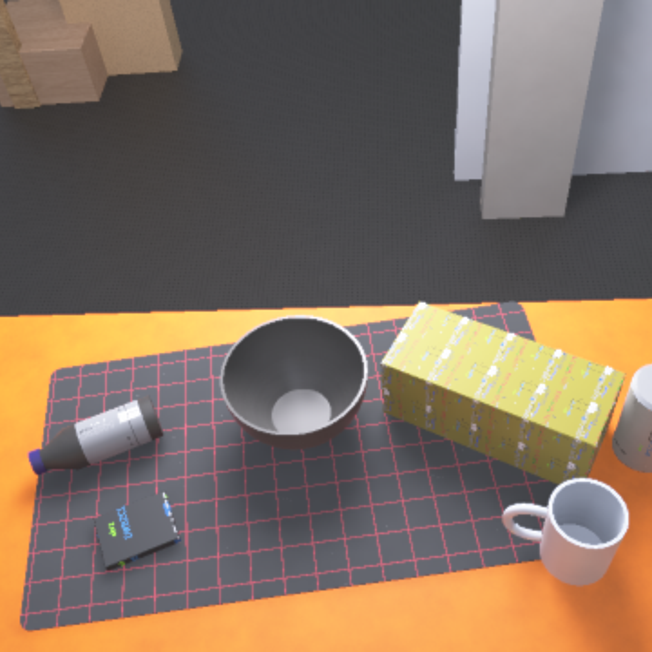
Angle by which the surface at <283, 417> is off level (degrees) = 1
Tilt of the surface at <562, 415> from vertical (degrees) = 90
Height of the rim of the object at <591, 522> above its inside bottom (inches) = 4
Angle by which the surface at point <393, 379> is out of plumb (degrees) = 1
